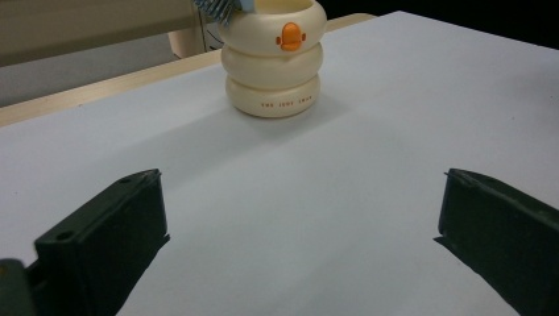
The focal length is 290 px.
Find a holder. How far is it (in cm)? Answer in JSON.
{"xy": [276, 59], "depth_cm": 24.9}
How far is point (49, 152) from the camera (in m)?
0.26
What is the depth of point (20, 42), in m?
1.21
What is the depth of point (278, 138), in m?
0.27
